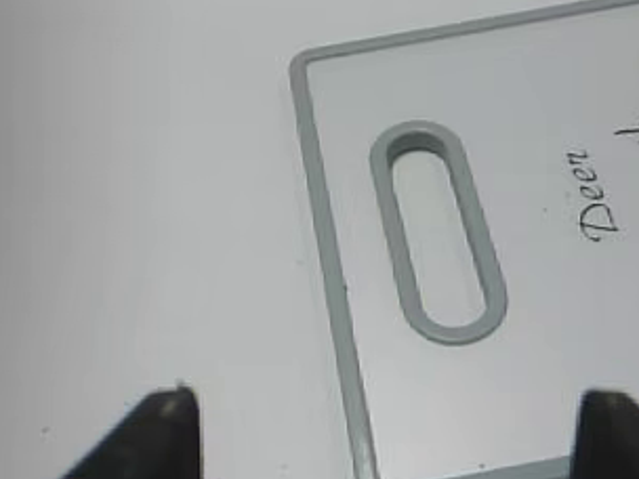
Q: Please give distance of point column 419, row 236 from the board near column 570, row 353. Report lengths in inches. Reply in plain English. Answer skip if you can't see it.
A: I get 3.1 inches.
Q: Less than 6.4 inches between the lens and point column 497, row 423? Write 1 for yes and 0 for no.
A: 0
